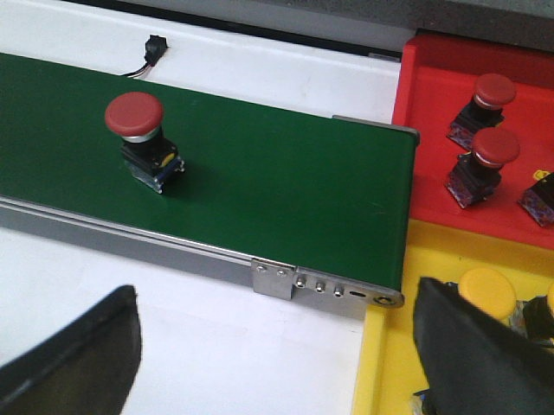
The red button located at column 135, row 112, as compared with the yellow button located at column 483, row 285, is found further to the left in the image.
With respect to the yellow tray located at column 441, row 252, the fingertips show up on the left side of the frame.
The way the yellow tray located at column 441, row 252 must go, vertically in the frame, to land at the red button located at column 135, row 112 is up.
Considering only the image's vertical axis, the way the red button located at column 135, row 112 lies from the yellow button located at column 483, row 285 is up.
